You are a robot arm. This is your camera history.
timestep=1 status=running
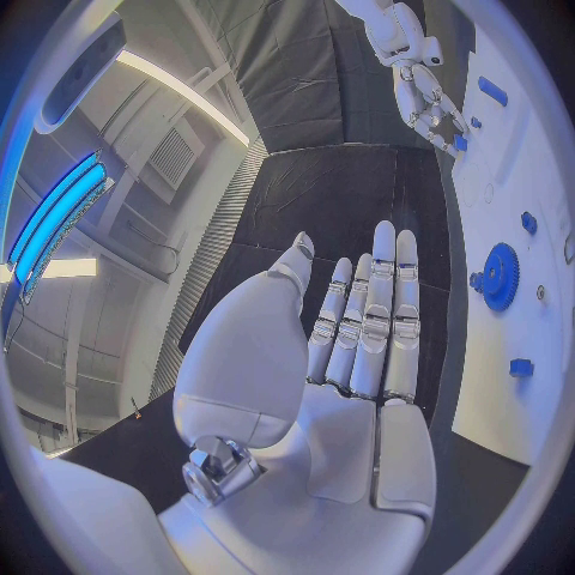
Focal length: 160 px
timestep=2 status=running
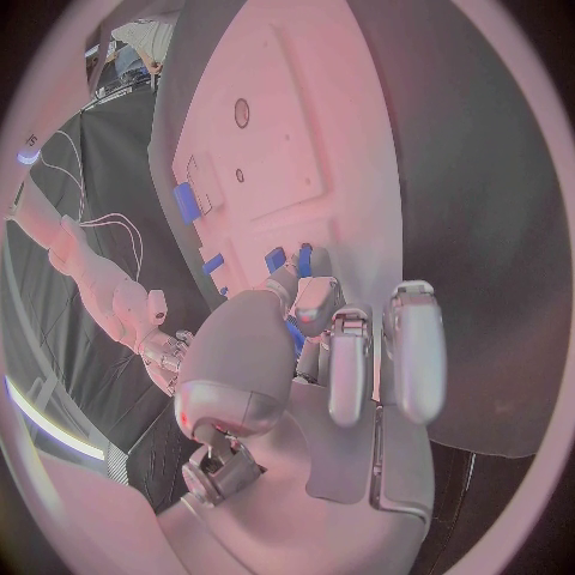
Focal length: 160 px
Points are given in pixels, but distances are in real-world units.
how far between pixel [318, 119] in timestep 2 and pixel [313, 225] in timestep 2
Approximately 0.07 m.
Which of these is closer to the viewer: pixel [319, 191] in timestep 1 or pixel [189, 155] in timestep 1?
Pixel [319, 191] in timestep 1, by the look of it.
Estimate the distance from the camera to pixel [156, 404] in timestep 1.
I'd estimate 0.53 m.
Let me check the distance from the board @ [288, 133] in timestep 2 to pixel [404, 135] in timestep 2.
Roughly 0.08 m.
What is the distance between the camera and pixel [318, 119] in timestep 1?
Its depth is about 0.97 m.
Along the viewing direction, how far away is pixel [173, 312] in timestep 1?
Around 1.34 m.
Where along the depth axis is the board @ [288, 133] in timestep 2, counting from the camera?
The depth is 0.10 m.
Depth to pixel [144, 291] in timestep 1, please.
1.44 m or so.
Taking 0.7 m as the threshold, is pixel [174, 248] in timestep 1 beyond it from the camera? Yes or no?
Yes
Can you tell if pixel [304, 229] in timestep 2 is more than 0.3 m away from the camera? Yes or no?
No
